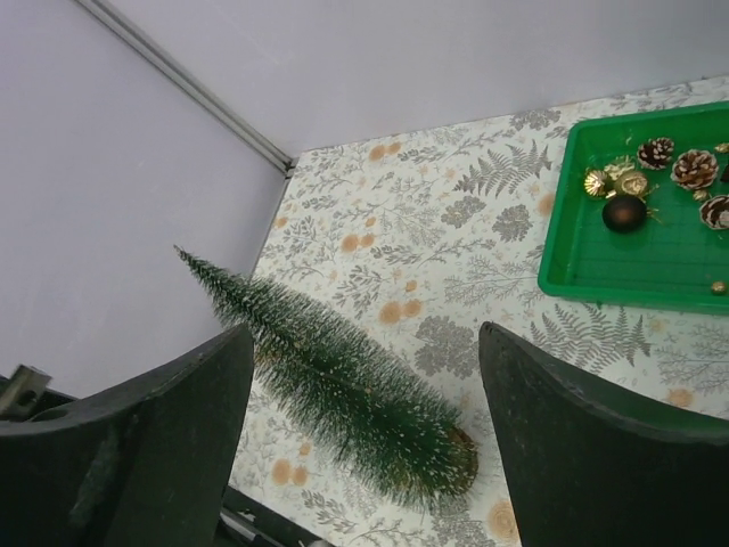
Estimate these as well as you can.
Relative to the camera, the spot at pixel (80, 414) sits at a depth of 8 centimetres.
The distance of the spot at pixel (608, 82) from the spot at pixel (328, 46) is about 43 centimetres.
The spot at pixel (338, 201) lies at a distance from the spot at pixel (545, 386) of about 83 centimetres.
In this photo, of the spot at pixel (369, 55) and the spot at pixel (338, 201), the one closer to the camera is the spot at pixel (369, 55).
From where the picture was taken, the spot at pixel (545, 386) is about 9 centimetres away.
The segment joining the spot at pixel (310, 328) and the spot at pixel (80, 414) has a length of 30 centimetres.
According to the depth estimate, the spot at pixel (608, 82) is 63 centimetres from the camera.
